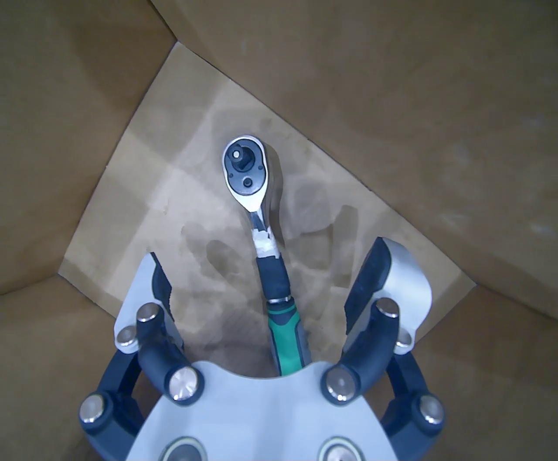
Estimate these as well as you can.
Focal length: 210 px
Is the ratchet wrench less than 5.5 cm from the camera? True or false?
false
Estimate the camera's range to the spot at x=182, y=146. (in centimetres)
15.5 cm
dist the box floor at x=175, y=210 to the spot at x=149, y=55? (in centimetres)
10.7 cm
